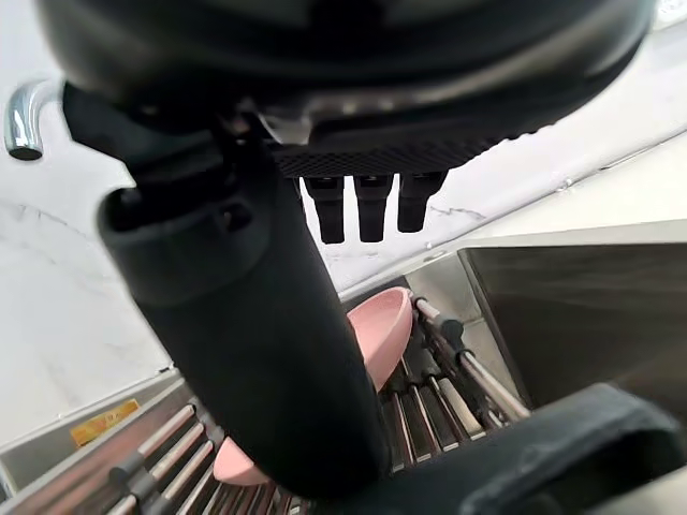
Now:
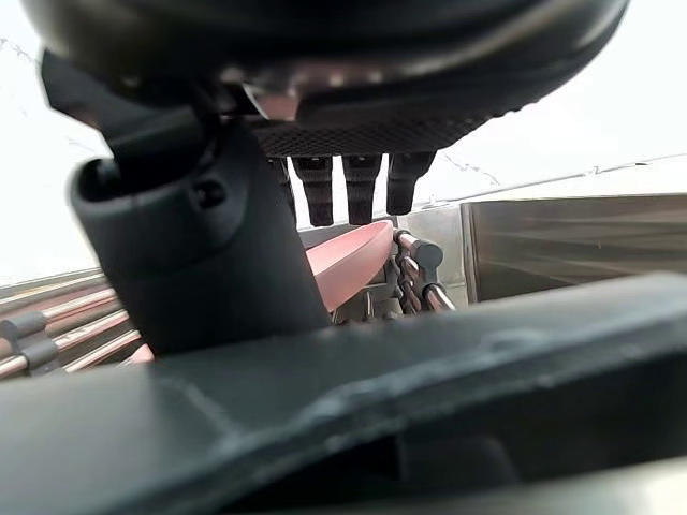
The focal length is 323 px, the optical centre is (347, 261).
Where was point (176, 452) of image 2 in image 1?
out of view
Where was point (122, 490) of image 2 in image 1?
out of view
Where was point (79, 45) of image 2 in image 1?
on the gripper
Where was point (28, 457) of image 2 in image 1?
out of view
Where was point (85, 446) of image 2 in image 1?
out of view
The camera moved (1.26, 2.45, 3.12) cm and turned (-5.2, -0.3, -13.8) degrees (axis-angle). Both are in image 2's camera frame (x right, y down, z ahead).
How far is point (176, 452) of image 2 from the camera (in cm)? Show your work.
In image 1: out of view, so can't triangulate
Depth by eye ≈ 4.0 cm
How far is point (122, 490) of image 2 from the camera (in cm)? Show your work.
In image 1: out of view, so can't triangulate
Depth by eye ≈ 3.6 cm
